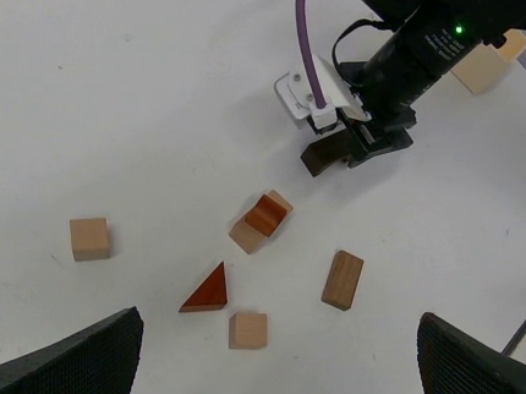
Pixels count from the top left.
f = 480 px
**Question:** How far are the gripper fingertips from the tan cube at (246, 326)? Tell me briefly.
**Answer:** 30.1 cm.

